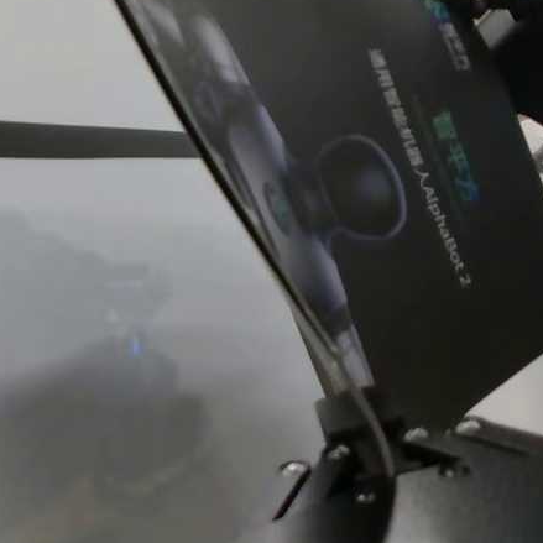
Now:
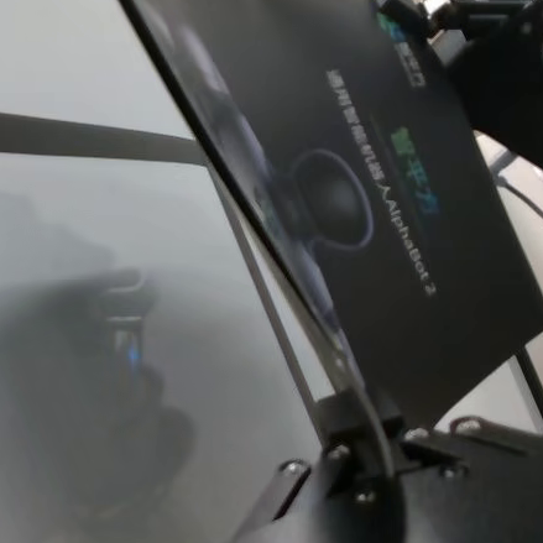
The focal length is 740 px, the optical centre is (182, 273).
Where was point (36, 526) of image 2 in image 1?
[54, 473]
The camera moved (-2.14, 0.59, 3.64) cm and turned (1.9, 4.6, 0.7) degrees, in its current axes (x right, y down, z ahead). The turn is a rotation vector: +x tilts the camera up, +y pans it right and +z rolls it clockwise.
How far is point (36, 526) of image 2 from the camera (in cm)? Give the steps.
Match in image 1: (54, 473)
Lens distortion: small
Without the rotation = (54, 473) rotated by (-1.9, -4.6, -0.7) degrees = (-7, 505)
Disparity in x = -7 − 36 = -43 px
Pixels from centre = -7 − 182 = -189 px
Depth = (focal length × move right − pixels from centre × move ahead) ÷ disparity = (740 × (-2.14) − (-189) × 3.64) ÷ (-43) = (-1583.6 − (-687.96)) ÷ (-43) = -895.64 ÷ (-43) = 20.8 cm
